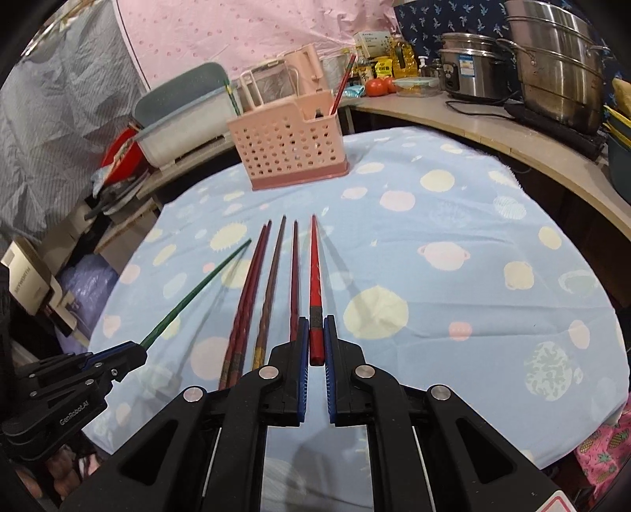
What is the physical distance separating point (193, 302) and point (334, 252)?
0.17 metres

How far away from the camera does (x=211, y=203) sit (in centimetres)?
46.0

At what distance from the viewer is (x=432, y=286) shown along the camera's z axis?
198 mm

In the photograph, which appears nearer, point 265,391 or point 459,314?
point 265,391

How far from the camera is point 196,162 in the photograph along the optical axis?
64.0cm

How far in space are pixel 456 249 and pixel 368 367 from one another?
0.19 metres

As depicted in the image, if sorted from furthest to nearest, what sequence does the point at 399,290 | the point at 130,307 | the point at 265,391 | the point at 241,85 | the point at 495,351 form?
1. the point at 241,85
2. the point at 130,307
3. the point at 399,290
4. the point at 495,351
5. the point at 265,391

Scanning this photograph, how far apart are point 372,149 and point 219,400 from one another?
1.627 feet

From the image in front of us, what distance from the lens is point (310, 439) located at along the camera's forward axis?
0.442ft

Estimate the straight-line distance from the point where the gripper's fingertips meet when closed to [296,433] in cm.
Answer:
8.3

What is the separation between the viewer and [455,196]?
0.28m

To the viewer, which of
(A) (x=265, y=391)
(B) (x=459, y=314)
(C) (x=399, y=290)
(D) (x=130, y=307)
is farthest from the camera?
(D) (x=130, y=307)

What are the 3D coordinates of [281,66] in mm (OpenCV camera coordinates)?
(-158, -874, 803)

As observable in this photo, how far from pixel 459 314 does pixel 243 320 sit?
19.4 centimetres

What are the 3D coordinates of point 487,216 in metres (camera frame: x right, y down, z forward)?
(0.205, -0.059, 0.239)

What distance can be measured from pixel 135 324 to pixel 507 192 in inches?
21.72

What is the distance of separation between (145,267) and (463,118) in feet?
2.49

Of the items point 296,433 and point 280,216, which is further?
point 280,216

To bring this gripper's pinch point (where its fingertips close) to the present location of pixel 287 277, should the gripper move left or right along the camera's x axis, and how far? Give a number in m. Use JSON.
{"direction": "left", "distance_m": 0.032}

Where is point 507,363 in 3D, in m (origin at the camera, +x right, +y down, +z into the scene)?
(0.140, 0.073, 0.129)

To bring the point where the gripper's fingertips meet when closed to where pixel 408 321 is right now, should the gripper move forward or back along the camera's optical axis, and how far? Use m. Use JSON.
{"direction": "forward", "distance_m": 0.052}

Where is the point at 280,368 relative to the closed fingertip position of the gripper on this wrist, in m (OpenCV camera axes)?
(-0.015, 0.002, -0.045)

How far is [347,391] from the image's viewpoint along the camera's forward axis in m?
0.07

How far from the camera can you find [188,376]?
192mm

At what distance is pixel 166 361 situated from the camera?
0.21 meters

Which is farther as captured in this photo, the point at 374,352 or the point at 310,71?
the point at 310,71

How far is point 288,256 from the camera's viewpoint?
27.7cm
